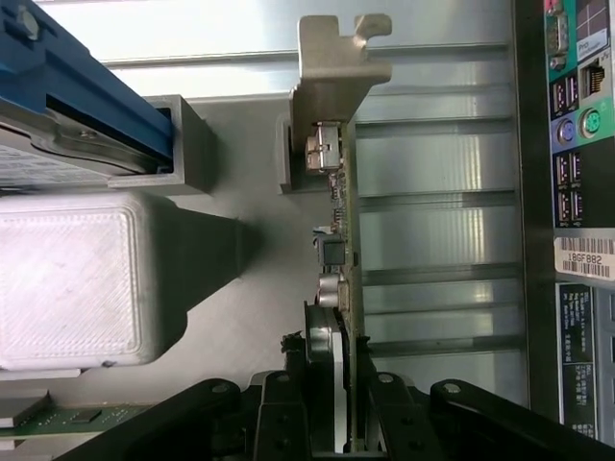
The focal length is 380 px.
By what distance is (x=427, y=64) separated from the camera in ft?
0.669

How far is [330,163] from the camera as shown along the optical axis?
4.95 inches

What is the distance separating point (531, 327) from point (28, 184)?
0.254 metres

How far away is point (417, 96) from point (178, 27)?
13.5 cm

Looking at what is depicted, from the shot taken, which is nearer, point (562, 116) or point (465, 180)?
point (562, 116)

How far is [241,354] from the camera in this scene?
7.97 inches

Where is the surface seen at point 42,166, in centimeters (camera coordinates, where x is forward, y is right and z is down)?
(13.2, -9.3, -2.4)

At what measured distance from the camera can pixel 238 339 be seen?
7.97 inches

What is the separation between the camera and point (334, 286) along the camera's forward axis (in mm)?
142

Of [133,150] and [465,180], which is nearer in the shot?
[133,150]

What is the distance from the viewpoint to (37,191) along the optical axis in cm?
19.2

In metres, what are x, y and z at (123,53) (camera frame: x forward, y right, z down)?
(0.204, -0.100, -0.099)

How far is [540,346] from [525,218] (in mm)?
66

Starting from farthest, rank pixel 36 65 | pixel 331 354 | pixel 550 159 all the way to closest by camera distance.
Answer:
pixel 550 159 → pixel 331 354 → pixel 36 65

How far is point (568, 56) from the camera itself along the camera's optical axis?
0.172m

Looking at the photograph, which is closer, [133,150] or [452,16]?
[133,150]

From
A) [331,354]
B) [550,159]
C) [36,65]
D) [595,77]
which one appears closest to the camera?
[36,65]

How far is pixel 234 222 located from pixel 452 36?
0.154 metres

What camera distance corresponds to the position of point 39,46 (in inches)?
3.11

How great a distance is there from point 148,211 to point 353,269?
0.082 m

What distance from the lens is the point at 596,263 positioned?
16.3 centimetres

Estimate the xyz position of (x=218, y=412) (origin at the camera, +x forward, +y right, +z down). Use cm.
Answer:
(9.4, -2.2, 4.4)

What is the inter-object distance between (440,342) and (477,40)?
16.6cm
